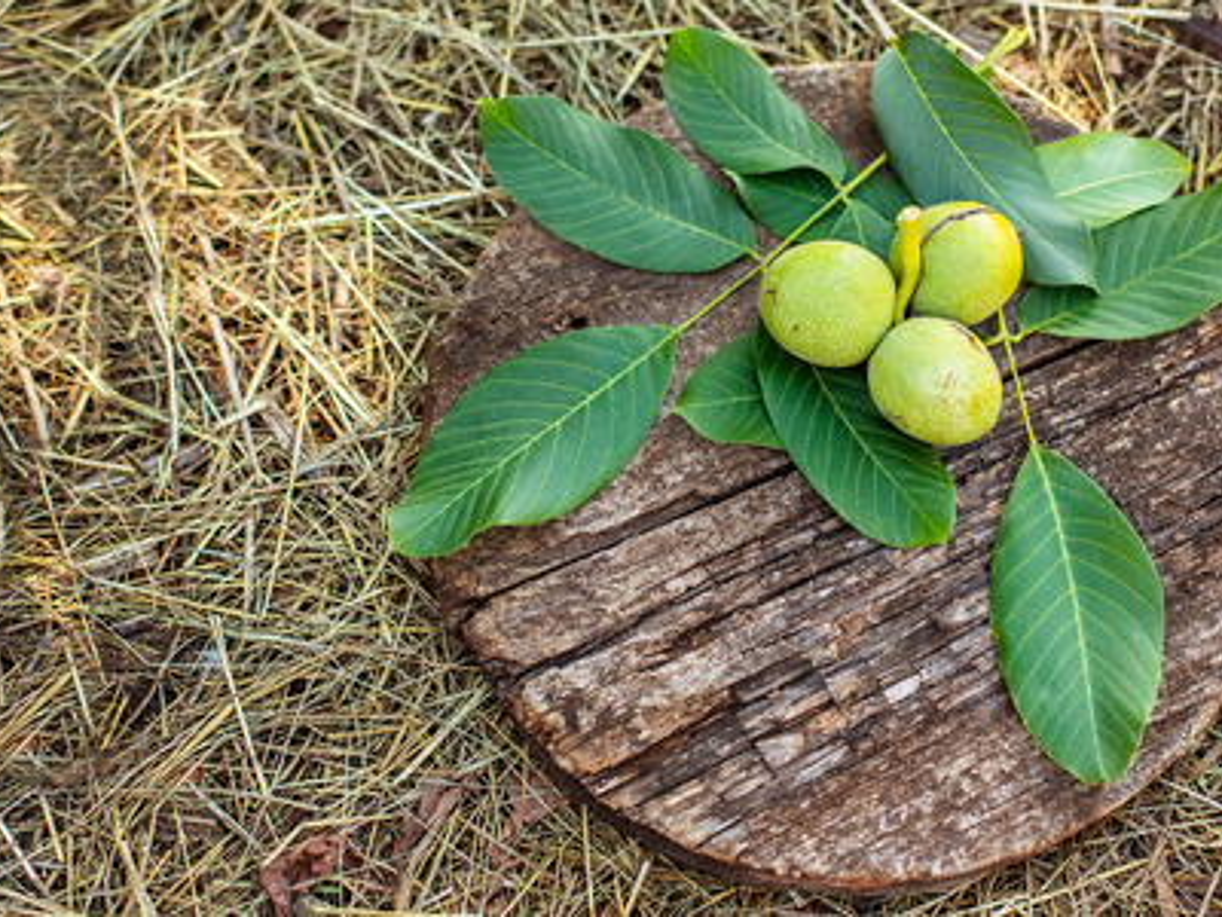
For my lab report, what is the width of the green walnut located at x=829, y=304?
46 mm
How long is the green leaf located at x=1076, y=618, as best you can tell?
118 mm
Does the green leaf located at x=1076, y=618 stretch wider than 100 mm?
no
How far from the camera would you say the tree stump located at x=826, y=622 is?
478 mm
